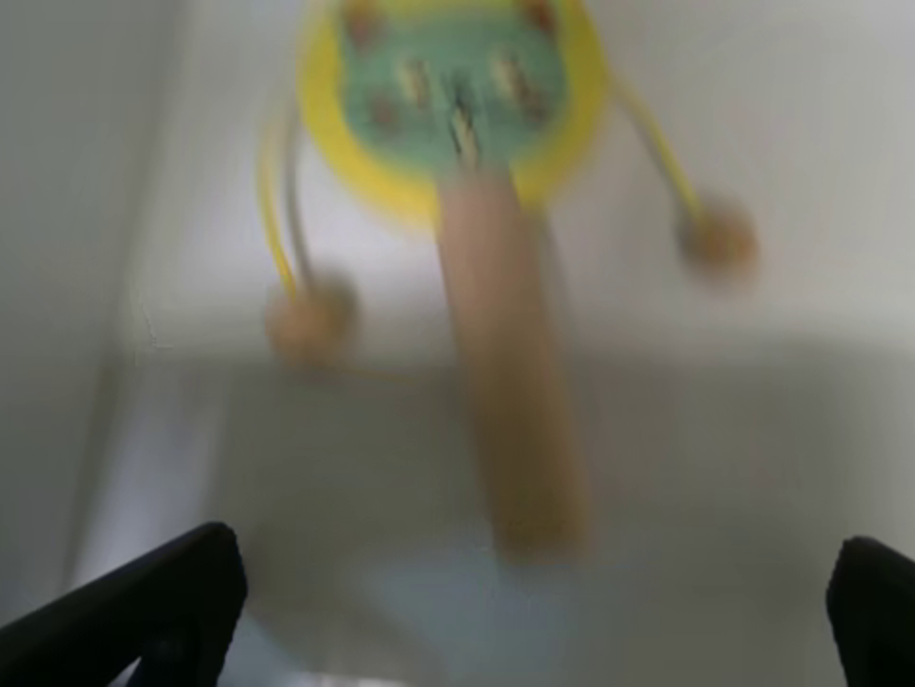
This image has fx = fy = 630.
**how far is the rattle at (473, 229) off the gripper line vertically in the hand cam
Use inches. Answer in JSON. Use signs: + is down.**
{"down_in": -1.6}

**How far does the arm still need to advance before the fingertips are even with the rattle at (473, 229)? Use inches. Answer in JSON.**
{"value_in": 1.4}

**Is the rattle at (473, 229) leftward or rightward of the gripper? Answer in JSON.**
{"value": "left"}

